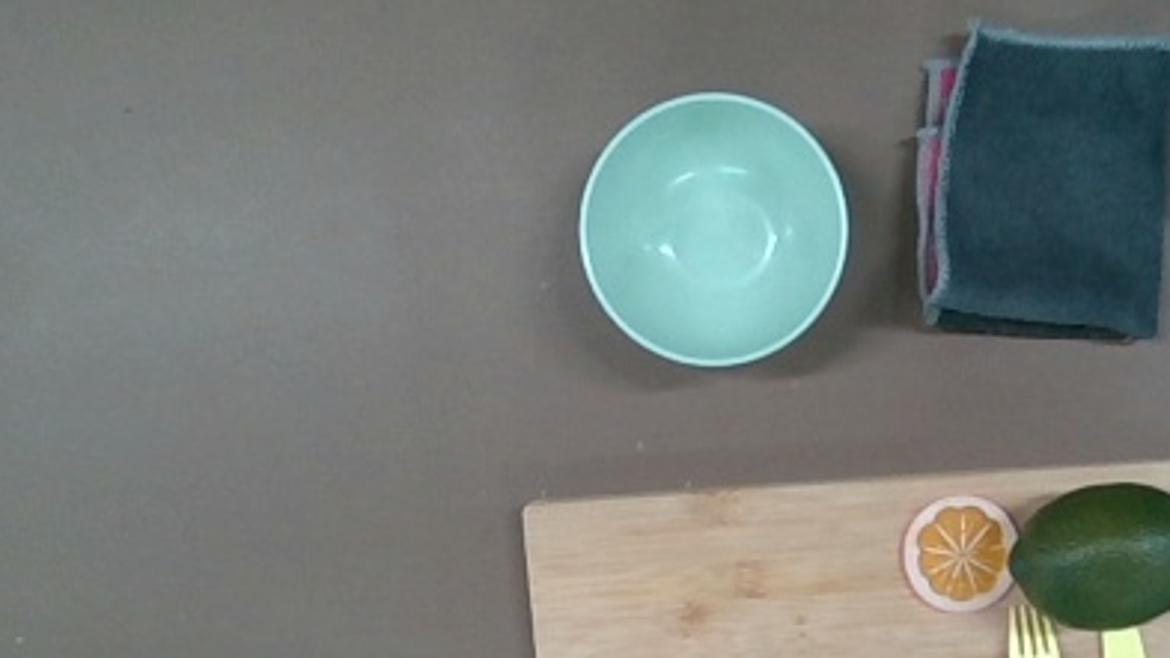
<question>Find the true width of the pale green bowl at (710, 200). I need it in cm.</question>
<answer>12 cm.</answer>
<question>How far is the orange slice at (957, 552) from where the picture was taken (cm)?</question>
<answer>56 cm.</answer>
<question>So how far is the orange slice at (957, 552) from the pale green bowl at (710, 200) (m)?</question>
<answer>0.21 m.</answer>
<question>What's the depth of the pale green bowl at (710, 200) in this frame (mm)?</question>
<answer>550 mm.</answer>
